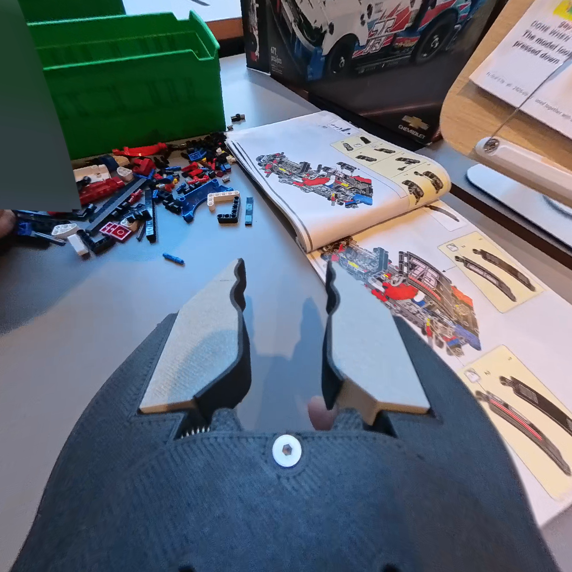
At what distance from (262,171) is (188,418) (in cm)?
30.7

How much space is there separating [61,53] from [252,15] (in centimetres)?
34.1

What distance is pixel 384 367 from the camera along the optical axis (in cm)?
7.2

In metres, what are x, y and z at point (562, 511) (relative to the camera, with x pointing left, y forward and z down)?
(-0.170, 0.148, 0.140)

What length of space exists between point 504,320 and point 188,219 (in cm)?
33.6

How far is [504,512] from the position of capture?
0.148ft

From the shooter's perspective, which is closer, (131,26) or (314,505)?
(314,505)

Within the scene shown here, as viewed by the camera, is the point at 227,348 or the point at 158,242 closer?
the point at 227,348

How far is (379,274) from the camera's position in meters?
0.238

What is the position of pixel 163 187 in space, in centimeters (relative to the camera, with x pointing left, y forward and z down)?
(15.9, 31.1, -12.8)

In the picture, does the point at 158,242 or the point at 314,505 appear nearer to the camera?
the point at 314,505

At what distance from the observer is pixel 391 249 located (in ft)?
0.838

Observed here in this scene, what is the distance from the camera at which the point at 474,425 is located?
0.191 feet

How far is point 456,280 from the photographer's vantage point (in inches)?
9.25

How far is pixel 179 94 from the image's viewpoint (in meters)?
0.330

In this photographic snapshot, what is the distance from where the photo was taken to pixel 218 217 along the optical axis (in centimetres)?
27.9

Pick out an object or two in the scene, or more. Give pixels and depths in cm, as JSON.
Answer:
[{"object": "green bin", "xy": [133, 83], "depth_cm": 30.4}]

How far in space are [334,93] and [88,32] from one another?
1.349 feet
